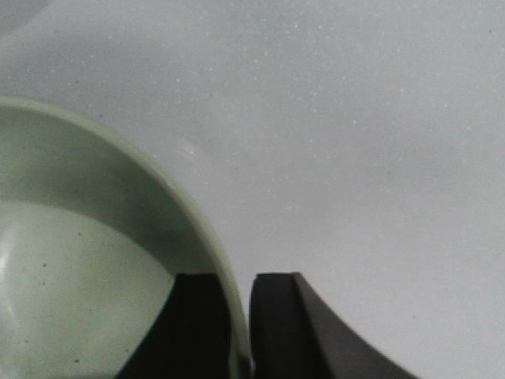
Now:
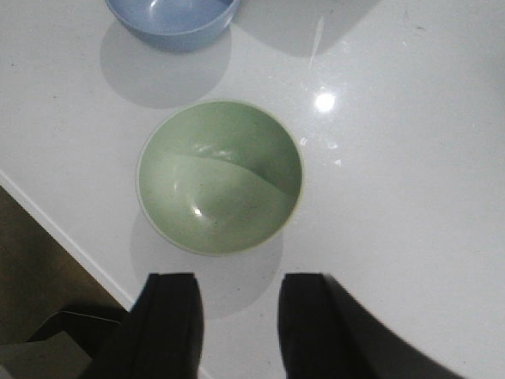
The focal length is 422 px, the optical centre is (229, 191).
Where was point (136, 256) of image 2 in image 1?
out of view
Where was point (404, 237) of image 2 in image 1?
[488, 370]
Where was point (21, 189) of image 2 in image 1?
out of view
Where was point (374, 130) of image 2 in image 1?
[459, 110]
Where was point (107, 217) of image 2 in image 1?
out of view
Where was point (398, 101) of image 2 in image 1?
out of view
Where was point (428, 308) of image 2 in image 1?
out of view
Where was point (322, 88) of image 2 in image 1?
out of view
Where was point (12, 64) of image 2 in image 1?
out of view
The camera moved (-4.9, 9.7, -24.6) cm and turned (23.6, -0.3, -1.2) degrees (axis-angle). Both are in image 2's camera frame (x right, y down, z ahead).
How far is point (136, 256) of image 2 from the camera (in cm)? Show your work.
Match in image 1: out of view, so can't triangulate
Depth by eye ~ 37.8 cm
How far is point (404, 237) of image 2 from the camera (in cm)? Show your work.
Match in image 1: (488, 370)
Lens distortion: small
Without the rotation = (488, 370) rotated by (-23.6, 0.3, 1.2) degrees = (574, 647)
Parallax in y = 647 - 237 = 410 px
Pixels from centre = 647 - 191 = 456 px
Depth = (focal length * move down - pixels from centre * move ahead) / parallax = (422 * 9.7 - 456 * (-24.6)) / 410 = (4093.4 - (-11217.6)) / 410 = 15311 / 410 = 37.3 cm
